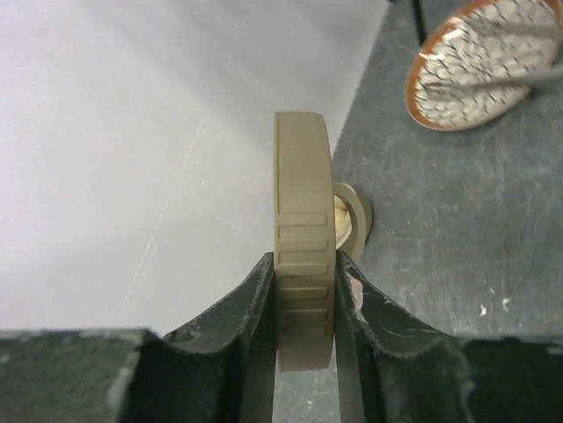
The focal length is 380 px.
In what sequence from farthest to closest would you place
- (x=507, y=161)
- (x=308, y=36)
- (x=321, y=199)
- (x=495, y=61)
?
(x=308, y=36)
(x=495, y=61)
(x=507, y=161)
(x=321, y=199)

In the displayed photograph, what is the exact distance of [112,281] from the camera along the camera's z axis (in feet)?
1.852

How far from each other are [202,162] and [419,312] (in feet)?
1.274

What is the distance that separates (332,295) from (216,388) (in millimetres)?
76

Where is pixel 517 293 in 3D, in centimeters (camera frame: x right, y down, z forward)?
(23.4, 8.1, 35.7)

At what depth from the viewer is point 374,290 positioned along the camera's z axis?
0.330 feet

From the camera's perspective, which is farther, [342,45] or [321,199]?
[342,45]

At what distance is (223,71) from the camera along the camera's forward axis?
614 millimetres

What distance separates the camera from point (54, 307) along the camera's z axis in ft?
1.746

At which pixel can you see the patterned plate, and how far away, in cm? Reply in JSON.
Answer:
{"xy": [470, 79], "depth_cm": 49.1}

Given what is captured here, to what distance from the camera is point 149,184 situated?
57.8 cm

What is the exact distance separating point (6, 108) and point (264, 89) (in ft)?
1.168

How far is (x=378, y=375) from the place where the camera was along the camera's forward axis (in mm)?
51

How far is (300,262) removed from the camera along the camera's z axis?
4.78 inches

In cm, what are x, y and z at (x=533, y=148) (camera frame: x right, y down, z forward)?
(27.8, -6.9, 39.6)

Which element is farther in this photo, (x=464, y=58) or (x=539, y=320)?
(x=464, y=58)

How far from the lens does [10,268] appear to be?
1.656 feet

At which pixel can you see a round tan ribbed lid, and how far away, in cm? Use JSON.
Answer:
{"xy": [302, 212], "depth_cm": 12.2}

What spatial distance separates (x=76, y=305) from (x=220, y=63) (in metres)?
0.414
